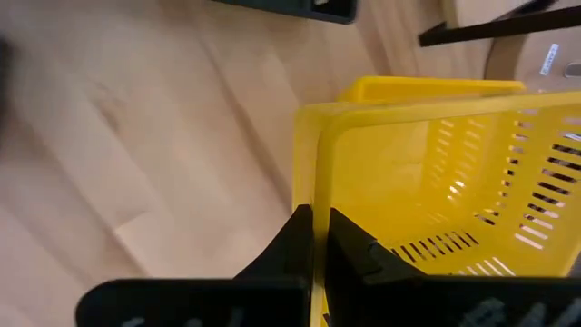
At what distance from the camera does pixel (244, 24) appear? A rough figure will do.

Approximately 22cm

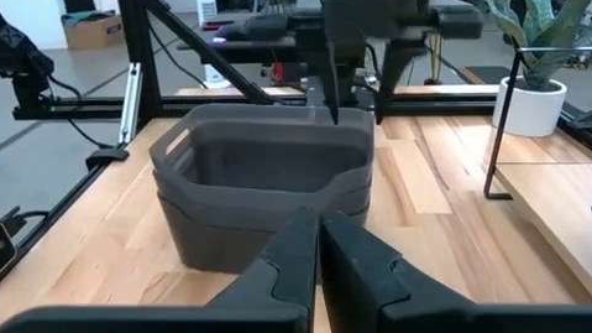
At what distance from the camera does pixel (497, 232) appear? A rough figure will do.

Approximately 44cm

